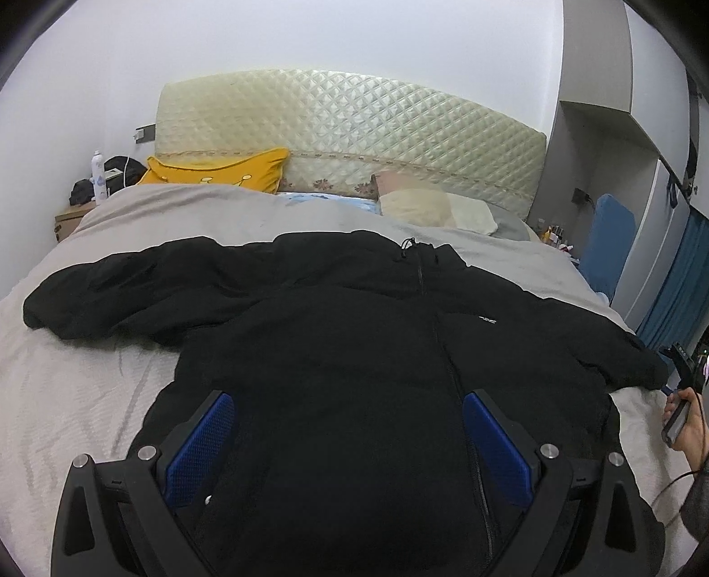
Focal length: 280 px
Tell me the distance from the viewpoint to the surface at (501, 123). Roughly is fine. Spell it out.
Answer: ninety-two centimetres
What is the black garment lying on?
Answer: The bed
Give me the depth of the black jacket at (353, 348). Roughly is fine. Spell it out.
Answer: twenty-nine centimetres
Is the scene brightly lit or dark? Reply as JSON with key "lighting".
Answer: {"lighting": "brightly lit"}
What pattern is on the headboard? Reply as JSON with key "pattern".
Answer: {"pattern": "quilted diamonds"}
